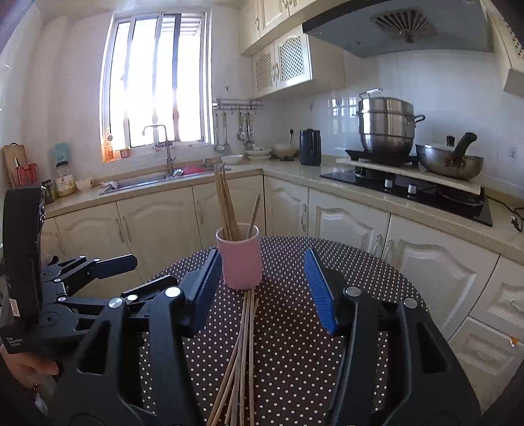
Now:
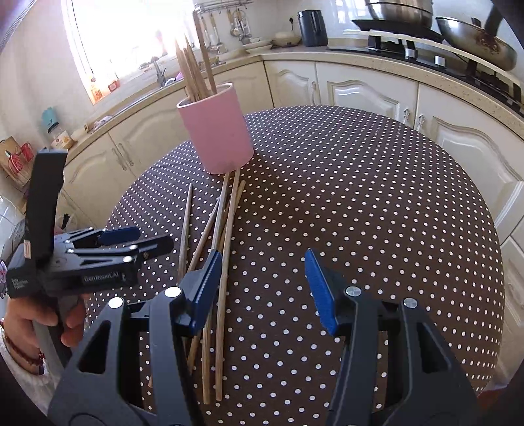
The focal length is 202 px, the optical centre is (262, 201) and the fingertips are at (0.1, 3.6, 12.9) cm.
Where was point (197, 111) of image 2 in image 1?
[231, 247]
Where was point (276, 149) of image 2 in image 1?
[279, 276]
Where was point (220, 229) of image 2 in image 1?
[245, 331]
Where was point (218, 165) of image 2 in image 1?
[238, 284]
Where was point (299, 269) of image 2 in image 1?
[300, 362]
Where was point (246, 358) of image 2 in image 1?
[265, 417]
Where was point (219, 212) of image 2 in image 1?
[243, 320]
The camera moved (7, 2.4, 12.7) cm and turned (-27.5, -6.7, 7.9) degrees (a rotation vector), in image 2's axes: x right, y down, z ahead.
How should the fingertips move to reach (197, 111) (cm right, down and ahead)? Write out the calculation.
Same point in image 1: (231, 247)
Lens distortion: too large to triangulate
Depth by eye ≈ 22.2 cm
Right of the camera ≈ -8.1 cm
Down from the camera ≈ -11.0 cm
Offset = (right, down, depth) - fingertips = (-8.1, -11.0, 22.2) - (0.1, 3.6, 12.9) = (-8.2, -14.6, 9.3) cm
Between the fingers? no
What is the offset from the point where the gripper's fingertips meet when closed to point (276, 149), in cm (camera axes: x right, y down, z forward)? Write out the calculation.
Same point in image 1: (279, 276)
Lens distortion: small
With the camera's turn undone = (279, 276) rotated by (27.5, 6.7, -7.9) degrees = (305, 172)
Shift in x = 305 - 276 = 29 px
Pixels from centre = 305 - 262 = 43 px
Depth = (focal length * move right - pixels from centre * move ahead) / shift = (202 * 7 - 43 * 12.7) / 29 = (1414 - 546.1) / 29 = 867.9 / 29 = 29.9 cm
Right of the camera ≈ 2.1 cm
Down from the camera ≈ -7.9 cm
Offset = (right, down, depth) - fingertips = (2.1, -7.9, 29.9) - (0.1, 3.6, 12.9) = (2.0, -11.5, 17.0) cm
Between the fingers? no
